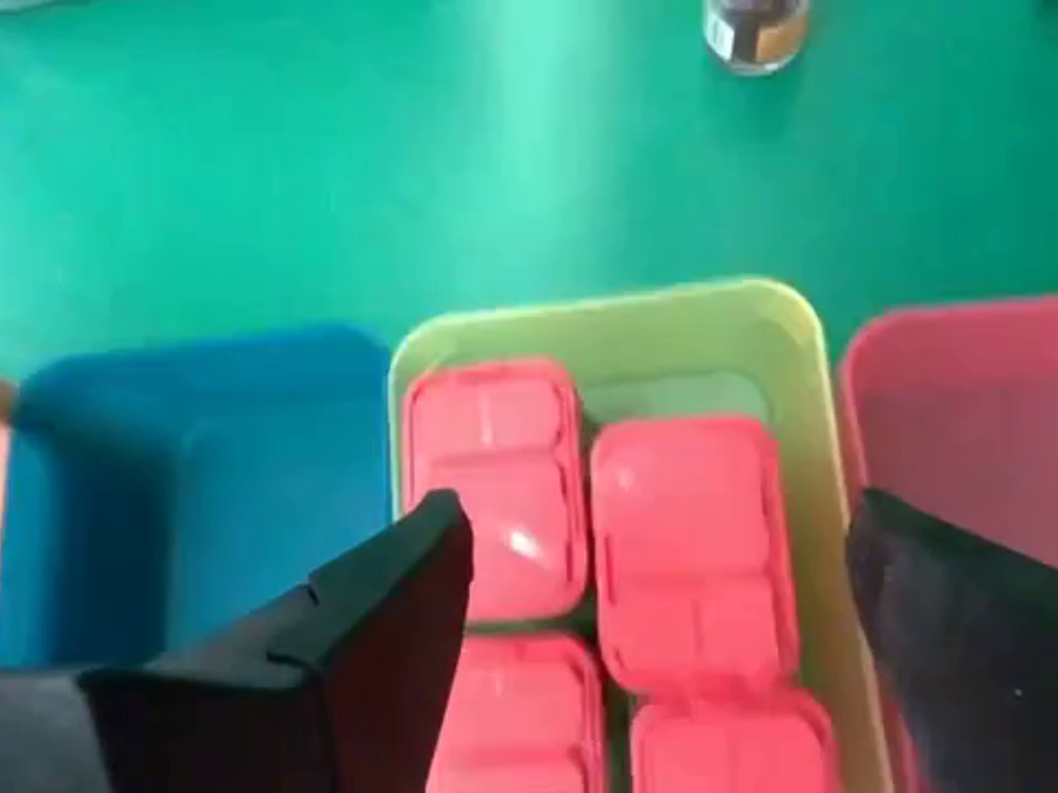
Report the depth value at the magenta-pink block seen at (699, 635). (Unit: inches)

about 6.6 inches

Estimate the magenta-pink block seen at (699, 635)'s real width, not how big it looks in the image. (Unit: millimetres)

about 46 millimetres

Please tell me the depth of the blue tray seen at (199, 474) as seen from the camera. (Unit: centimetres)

about 28.1 centimetres

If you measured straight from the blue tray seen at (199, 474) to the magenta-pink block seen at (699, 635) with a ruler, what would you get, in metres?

about 0.215 metres

